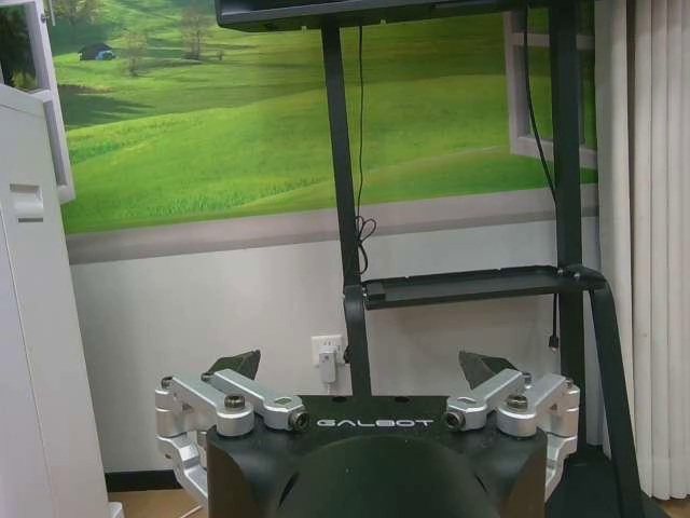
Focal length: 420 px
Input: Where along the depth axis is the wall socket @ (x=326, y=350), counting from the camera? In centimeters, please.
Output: Somewhere near 115.8 centimeters.
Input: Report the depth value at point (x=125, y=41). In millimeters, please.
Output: I'd estimate 1093 millimeters.
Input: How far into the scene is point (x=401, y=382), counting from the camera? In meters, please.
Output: I'd estimate 1.171 meters.
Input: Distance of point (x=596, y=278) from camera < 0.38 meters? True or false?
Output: False
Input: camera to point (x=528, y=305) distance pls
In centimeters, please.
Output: Around 112.5 centimeters.
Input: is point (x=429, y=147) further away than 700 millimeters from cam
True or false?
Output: True
